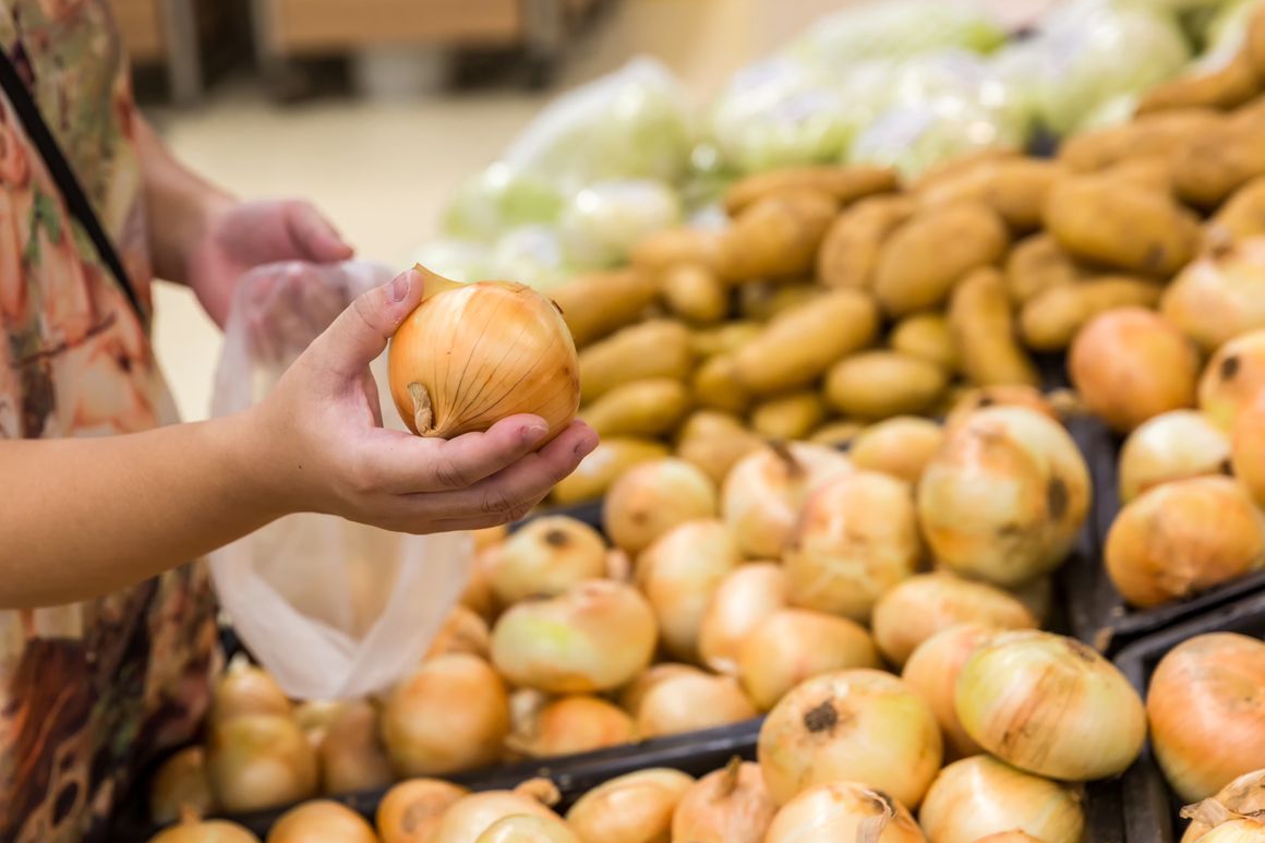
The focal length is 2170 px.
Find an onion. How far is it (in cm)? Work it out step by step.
Pixel: (1050, 706)
Edge pixels: (961, 671), (1143, 745)
Span in pixels = sqrt((1143 - 961)^2 + (745 - 671)^2) = 196 px
Actual span: about 8.0 cm
Depth = focal length * actual span / span in pixels = 2170 * 8.0 / 196 = 88.6 cm
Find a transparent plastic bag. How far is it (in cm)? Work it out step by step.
Pixel: (323, 560)
Edge pixels: (273, 266), (357, 694)
Span in pixels = sqrt((357 - 273)^2 + (694 - 266)^2) = 436 px
Actual span: about 21.7 cm
Depth = focal length * actual span / span in pixels = 2170 * 21.7 / 436 = 108.0 cm
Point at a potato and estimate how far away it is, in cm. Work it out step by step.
Pixel: (811, 183)
Edge pixels: (726, 193), (895, 176)
Span in pixels = sqrt((895 - 726)^2 + (193 - 176)^2) = 170 px
Actual span: about 12.0 cm
Depth = focal length * actual span / span in pixels = 2170 * 12.0 / 170 = 153.2 cm
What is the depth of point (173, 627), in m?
1.096
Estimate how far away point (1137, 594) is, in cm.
101.5
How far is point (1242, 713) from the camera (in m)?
0.878
